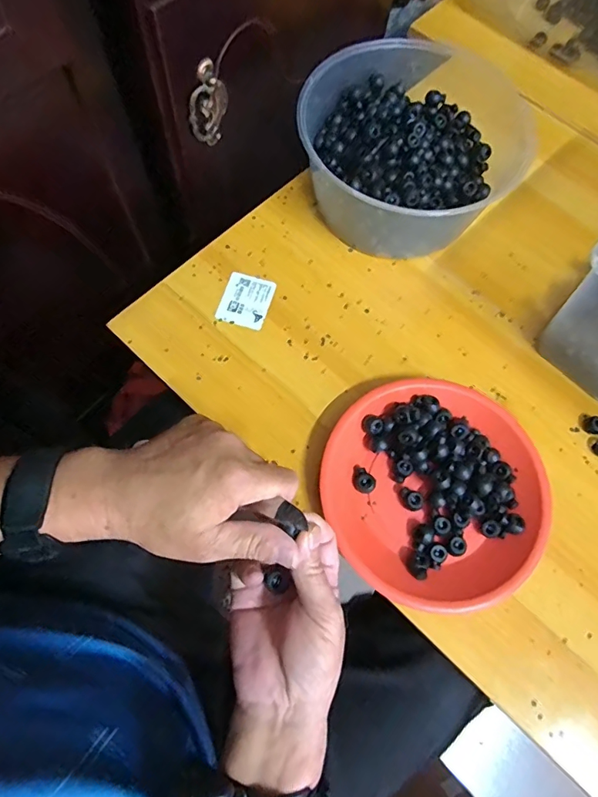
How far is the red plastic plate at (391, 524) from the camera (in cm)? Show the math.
Edge pixels: (319, 499), (552, 499)
Physical size: about 20.9 cm
Apparent size = 552 - 319 = 233 px
Focal length: about 460 px
Distance = focal length * physical size / apparent size = 460 * 20.9 / 233 = 41.3 cm
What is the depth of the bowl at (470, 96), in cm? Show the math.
Edge pixels: (298, 135), (536, 135)
Physical size: about 26.0 cm
Apparent size = 536 - 298 = 238 px
Distance = focal length * physical size / apparent size = 460 * 26.0 / 238 = 50.3 cm
